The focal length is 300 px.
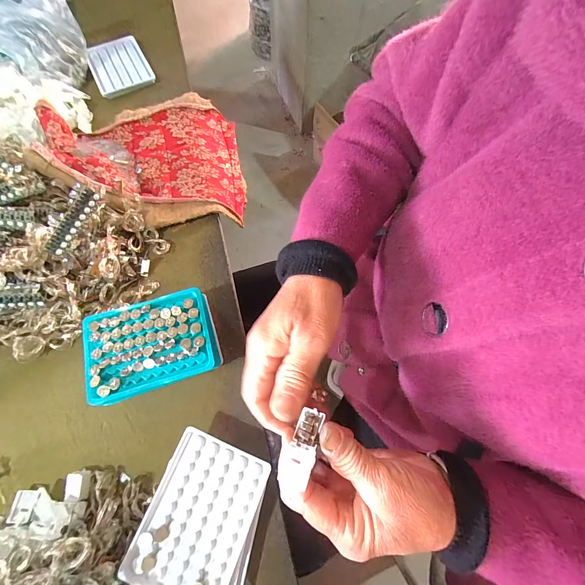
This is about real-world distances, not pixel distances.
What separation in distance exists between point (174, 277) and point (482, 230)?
1.143ft

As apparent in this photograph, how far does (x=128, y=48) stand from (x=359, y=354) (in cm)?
68.8

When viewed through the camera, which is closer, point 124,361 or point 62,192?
point 124,361

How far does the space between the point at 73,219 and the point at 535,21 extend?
1.346 ft

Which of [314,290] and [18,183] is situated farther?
[18,183]

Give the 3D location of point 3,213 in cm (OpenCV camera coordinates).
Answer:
(-34.8, -9.5, 34.9)

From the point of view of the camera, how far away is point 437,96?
0.751 feet

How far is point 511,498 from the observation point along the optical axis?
0.723 feet

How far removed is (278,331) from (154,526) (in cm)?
22.8

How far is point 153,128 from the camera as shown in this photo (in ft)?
1.544

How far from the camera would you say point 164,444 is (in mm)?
325

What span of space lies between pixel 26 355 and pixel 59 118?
1.101 ft

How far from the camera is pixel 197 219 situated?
16.45 inches

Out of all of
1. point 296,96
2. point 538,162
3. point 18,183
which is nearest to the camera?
point 538,162

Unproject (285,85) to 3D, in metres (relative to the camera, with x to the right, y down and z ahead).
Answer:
(-0.035, -0.939, 1.328)

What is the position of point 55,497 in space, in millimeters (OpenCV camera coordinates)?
(-245, 212, 304)

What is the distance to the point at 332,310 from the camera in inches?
8.57

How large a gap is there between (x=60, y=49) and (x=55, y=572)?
69.9cm

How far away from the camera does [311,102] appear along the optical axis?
1394mm

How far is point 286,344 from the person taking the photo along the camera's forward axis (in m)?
0.220

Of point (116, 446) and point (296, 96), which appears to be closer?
point (116, 446)

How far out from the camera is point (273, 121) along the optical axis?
1492mm

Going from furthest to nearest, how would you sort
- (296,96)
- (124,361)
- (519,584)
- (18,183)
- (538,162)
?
(296,96) > (18,183) > (124,361) > (519,584) > (538,162)
